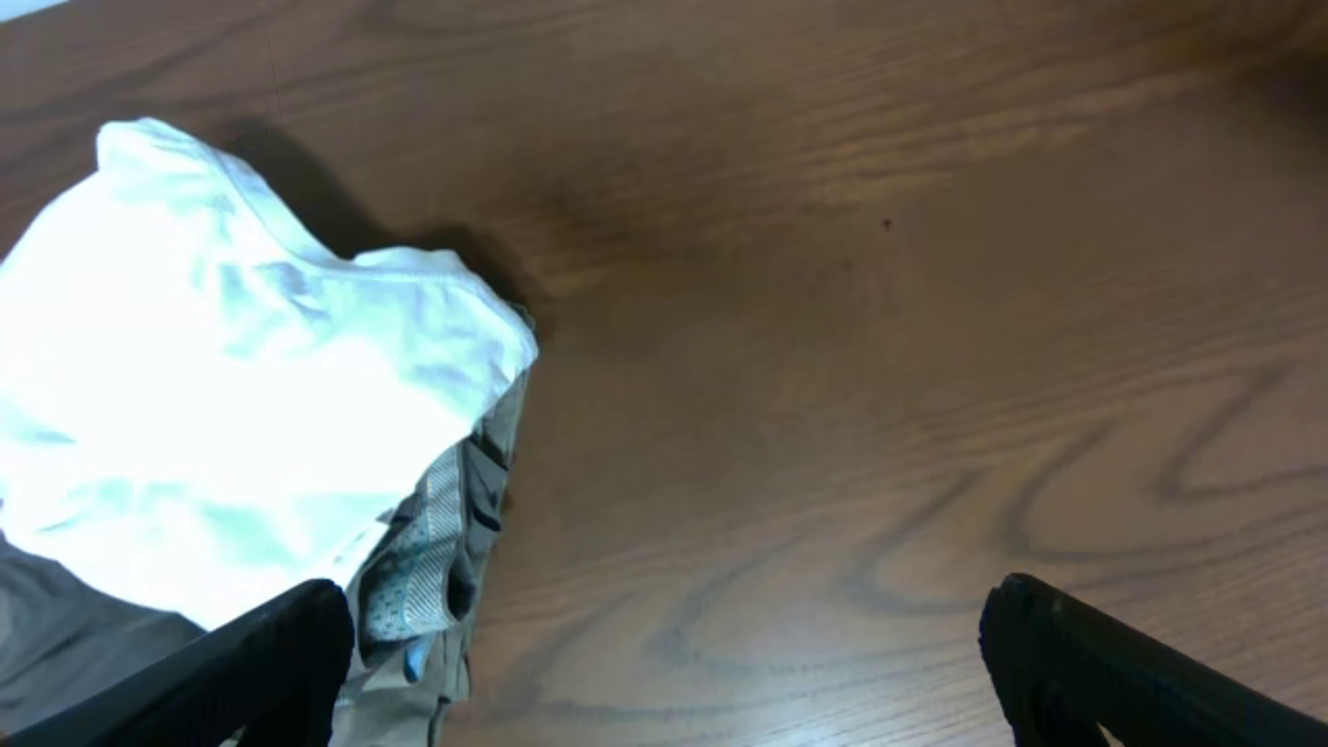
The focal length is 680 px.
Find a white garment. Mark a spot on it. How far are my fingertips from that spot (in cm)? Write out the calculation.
Where the fingertips would meet: pixel (663, 612), depth: about 9.5 cm
White garment: pixel (245, 376), depth: about 31.1 cm
Ahead = object depth - fingertip depth = 31.1 - 9.5 = 21.6 cm
Right of the fingertips: about -19.7 cm
Down from the fingertips: about -3.2 cm
Straight-line distance = sqrt(ahead^2 + right^2 + down^2) = sqrt(21.6^2 + (-19.7)^2 + (-3.2)^2) = 29.4 cm
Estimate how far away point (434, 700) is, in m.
0.35
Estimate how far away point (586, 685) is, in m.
0.39
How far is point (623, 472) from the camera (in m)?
0.41
